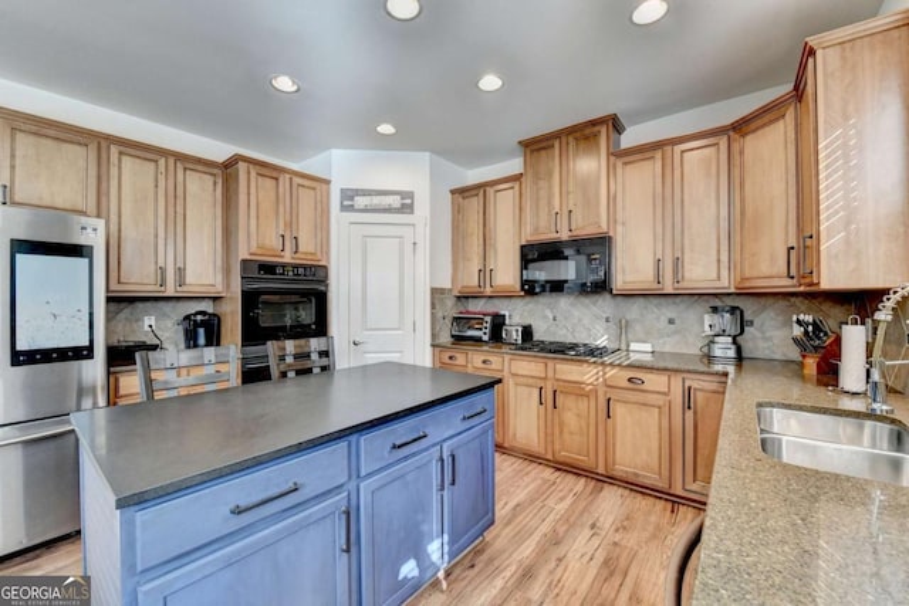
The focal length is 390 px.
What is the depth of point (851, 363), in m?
1.644
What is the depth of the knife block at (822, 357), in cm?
205.9
